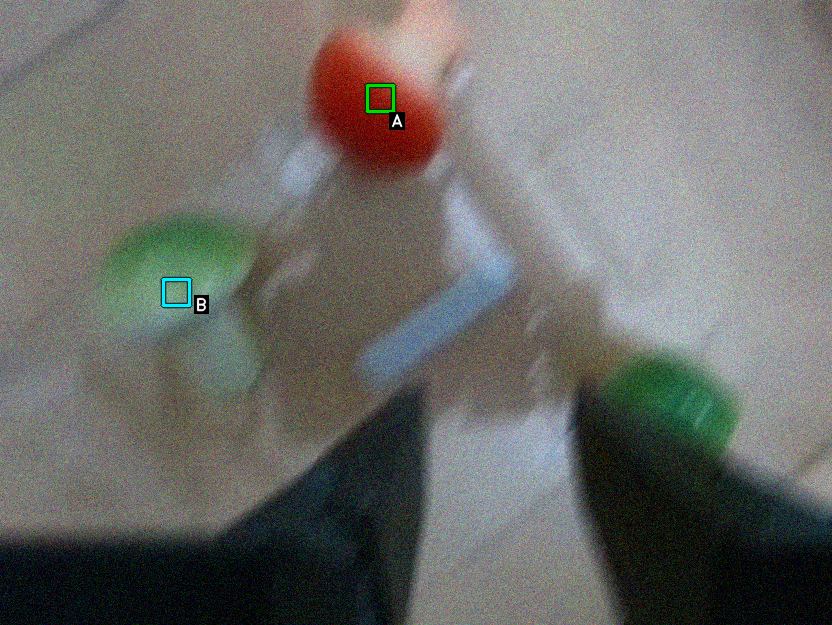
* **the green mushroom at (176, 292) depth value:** 9.5 cm.
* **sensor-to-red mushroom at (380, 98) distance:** 9.6 cm.
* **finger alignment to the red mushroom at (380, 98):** Left: 2.0 cm, then up: 5.6 cm.
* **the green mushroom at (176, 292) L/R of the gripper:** Left.
